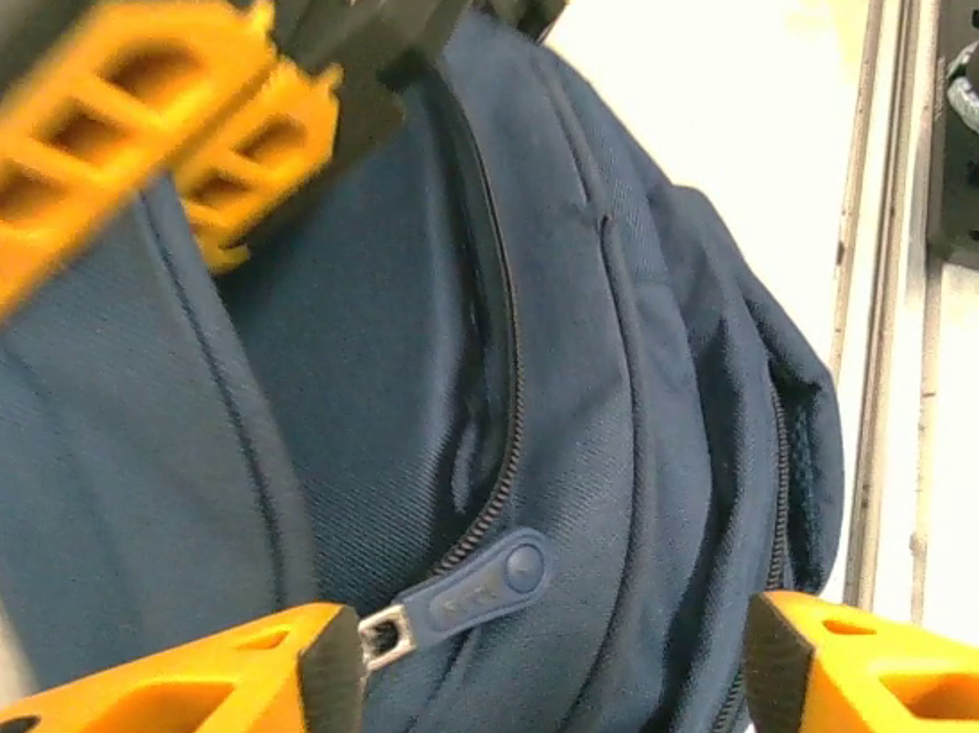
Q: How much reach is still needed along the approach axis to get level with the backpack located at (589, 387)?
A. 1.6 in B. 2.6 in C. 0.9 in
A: B
